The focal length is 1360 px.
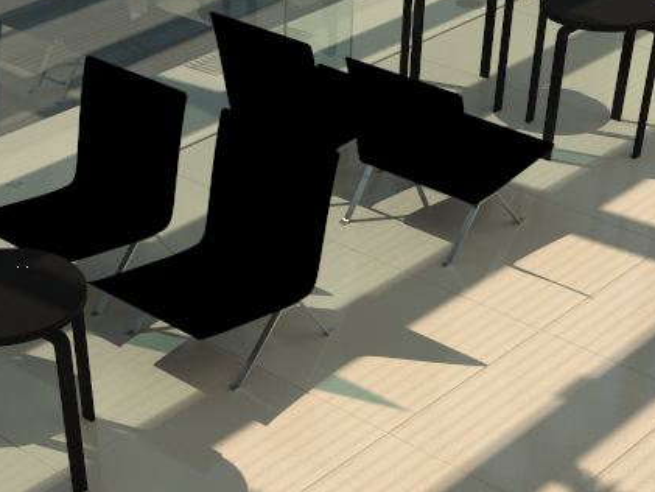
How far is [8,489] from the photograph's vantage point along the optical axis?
540cm

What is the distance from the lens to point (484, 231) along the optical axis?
293 inches

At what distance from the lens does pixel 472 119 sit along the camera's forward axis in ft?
25.6

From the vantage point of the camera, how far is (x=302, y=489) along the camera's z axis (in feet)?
17.9

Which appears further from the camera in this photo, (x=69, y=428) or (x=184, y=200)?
(x=184, y=200)

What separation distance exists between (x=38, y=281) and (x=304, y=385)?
1369 mm

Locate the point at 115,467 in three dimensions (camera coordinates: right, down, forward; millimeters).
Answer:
(-872, 889, 5550)

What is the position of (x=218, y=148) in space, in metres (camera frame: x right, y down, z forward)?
(-0.50, -0.43, 6.55)

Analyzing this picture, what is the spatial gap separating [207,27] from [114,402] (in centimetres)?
286

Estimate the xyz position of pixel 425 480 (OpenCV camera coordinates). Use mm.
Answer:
(405, 934, 5516)

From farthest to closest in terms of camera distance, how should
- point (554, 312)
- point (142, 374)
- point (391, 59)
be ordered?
1. point (391, 59)
2. point (554, 312)
3. point (142, 374)

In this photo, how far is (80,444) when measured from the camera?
17.4 feet

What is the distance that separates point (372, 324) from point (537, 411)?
994 millimetres

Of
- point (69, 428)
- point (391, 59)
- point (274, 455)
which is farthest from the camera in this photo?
point (391, 59)

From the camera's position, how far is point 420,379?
243 inches

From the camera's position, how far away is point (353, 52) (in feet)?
30.3

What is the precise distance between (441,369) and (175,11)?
2.78 meters

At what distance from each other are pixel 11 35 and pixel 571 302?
120 inches

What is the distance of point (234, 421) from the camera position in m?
5.86

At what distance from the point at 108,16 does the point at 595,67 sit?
3.42m

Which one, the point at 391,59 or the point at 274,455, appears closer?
the point at 274,455

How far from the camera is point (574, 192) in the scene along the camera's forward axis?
7845 millimetres
